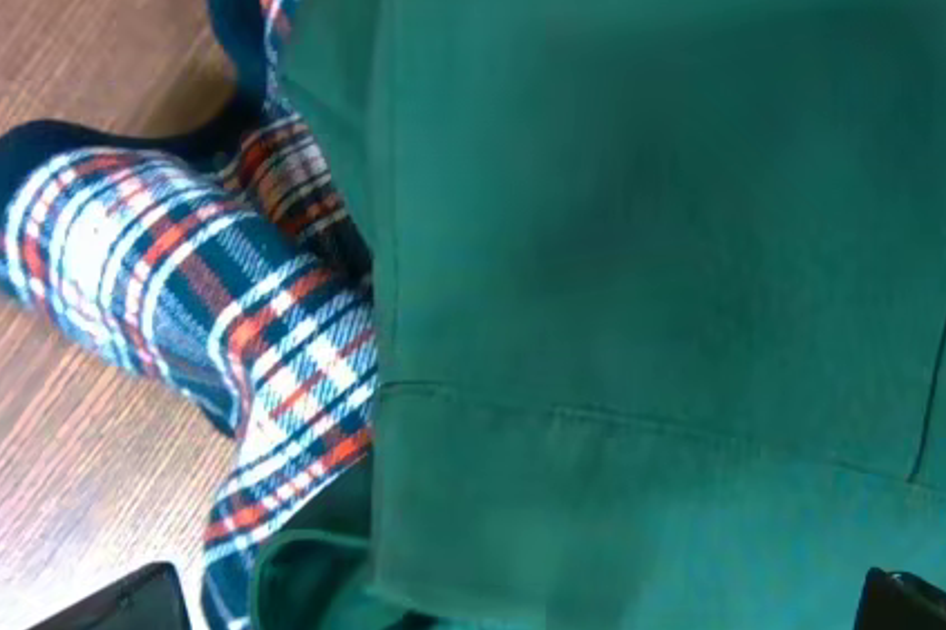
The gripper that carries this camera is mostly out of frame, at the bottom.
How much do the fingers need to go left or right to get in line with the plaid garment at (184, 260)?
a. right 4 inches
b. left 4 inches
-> b
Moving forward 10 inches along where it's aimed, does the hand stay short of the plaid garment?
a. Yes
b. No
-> b
